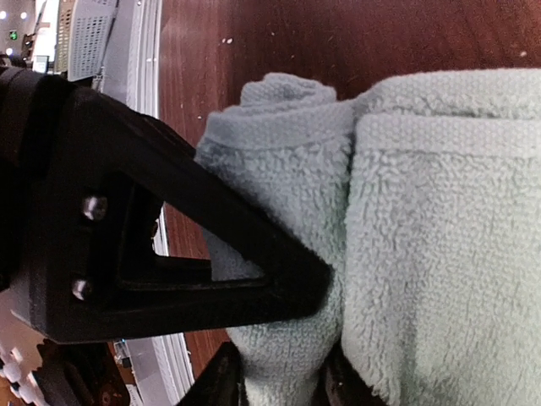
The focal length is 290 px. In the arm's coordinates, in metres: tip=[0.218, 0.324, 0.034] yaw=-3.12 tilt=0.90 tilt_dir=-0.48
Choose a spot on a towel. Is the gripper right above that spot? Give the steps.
Towel: at (279, 147)
Going straight down, the gripper lands at: (319, 334)
Offset right in the image: about 0.020 m, ignoring height (the point only appears left of the landing spot because of the viewpoint)
Offset up in the image: about 0.068 m
Image right, in the arm's axes = (cos(yaw), sin(yaw)) = (cos(-3.12), sin(-3.12)) = (-1.000, -0.022)
Image up, in the arm's axes = (-sin(yaw), cos(yaw)) = (0.022, -1.000)
Move = offset right * image right + offset up * image up = 0.020 * (-1.000, -0.022) + 0.068 * (0.022, -1.000) = (-0.019, -0.068) m
New position = tip + move = (0.218, 0.324) + (-0.019, -0.068) = (0.199, 0.256) m
Distance to move = sqrt((-0.019)^2 + (-0.068)^2) = 0.071 m
Lined up (within 0.02 m)? 0.071 >= 0.02, so no
